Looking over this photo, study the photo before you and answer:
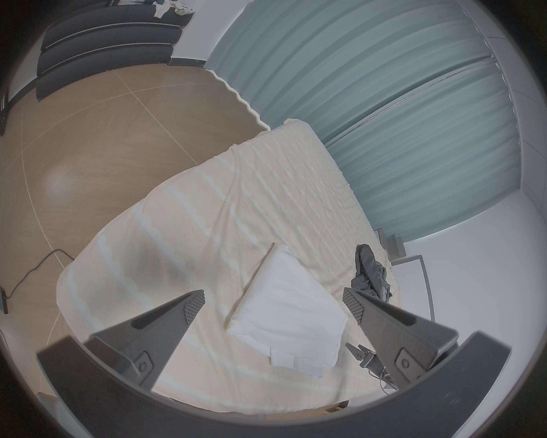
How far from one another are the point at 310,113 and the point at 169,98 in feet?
4.02

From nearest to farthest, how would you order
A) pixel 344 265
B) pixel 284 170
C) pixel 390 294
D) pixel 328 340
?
pixel 328 340
pixel 284 170
pixel 344 265
pixel 390 294

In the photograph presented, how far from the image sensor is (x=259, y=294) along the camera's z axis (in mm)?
247

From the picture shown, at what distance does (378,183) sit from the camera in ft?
4.48

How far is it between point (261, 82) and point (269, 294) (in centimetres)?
178.4

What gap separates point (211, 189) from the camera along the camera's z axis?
0.965ft

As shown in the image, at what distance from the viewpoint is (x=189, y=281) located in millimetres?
196

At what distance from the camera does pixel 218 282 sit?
228 millimetres

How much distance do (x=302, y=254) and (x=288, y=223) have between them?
0.325ft

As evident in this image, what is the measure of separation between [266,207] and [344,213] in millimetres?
620

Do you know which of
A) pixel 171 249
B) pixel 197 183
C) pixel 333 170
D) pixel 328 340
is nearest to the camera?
pixel 171 249

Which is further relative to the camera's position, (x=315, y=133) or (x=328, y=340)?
(x=315, y=133)

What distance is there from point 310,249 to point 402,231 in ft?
6.63

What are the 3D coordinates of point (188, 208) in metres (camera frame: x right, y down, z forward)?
(-0.152, -0.019, 0.245)

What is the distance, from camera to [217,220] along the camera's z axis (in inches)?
10.85

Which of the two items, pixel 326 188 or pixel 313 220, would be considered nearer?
pixel 313 220

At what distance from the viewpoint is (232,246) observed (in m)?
0.28

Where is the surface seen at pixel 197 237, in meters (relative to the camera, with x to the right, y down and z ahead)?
(-0.129, 0.031, 0.235)

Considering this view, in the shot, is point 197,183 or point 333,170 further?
point 333,170

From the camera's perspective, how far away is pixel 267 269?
283 millimetres

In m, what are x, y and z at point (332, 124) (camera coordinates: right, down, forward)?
(0.567, -0.903, 1.204)

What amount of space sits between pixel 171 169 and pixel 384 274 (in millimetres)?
1294

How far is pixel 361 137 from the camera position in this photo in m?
1.15
